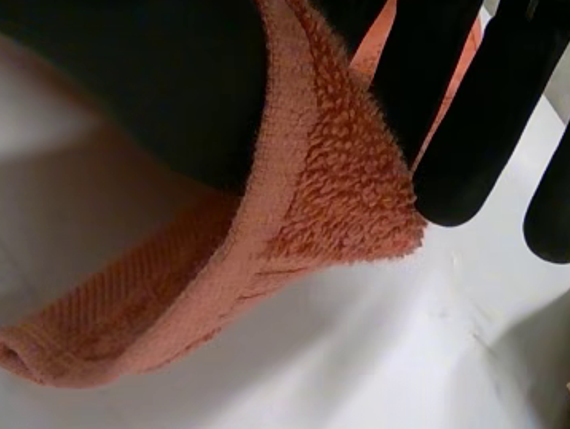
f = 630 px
deeper object, the spot at pixel x=320, y=396 vs the spot at pixel x=185, y=380: The spot at pixel x=320, y=396
estimated 3D distance, the spot at pixel x=378, y=327 to the spot at pixel x=464, y=294: 6.9 cm
the spot at pixel x=2, y=418 distance from lens: 13.0 cm
the spot at pixel x=48, y=421 distance to camera: 13.5 cm
line length the spot at pixel x=320, y=396 to the spot at pixel x=48, y=421: 7.9 cm
true distance the spot at pixel x=83, y=222 to the spot at pixel x=185, y=380: 4.7 cm
camera distance difference the spot at pixel x=464, y=294 vs the spot at pixel x=83, y=222: 10.6 cm
camera depth of the spot at pixel x=378, y=327: 22.0 cm
